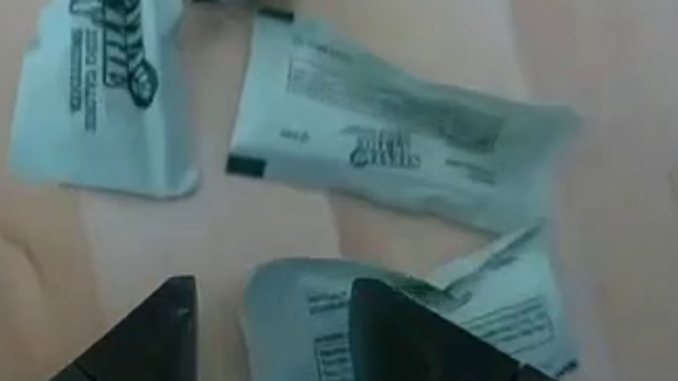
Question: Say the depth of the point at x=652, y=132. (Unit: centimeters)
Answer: Depth: 15.1 centimeters.

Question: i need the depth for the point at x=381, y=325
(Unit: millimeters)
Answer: It's about 93 millimeters away.

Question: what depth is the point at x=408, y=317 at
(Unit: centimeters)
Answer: Estimated at 9.2 centimeters.

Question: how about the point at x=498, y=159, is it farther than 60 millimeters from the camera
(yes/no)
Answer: yes

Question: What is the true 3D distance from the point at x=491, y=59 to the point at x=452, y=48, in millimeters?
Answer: It's about 8 millimeters.

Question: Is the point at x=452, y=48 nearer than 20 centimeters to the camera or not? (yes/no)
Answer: yes

